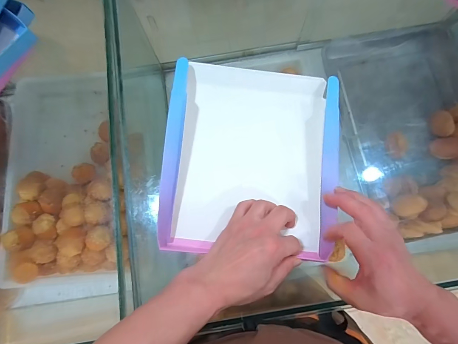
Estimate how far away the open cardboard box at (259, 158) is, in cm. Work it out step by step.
Endpoints: (201, 62), (201, 253)
Actual size: about 27.9 cm
Size in the image = 253 - 62 = 191 px
Focal length: about 260 px
Depth = focal length * actual size / size in the image = 260 * 27.9 / 191 = 38.0 cm
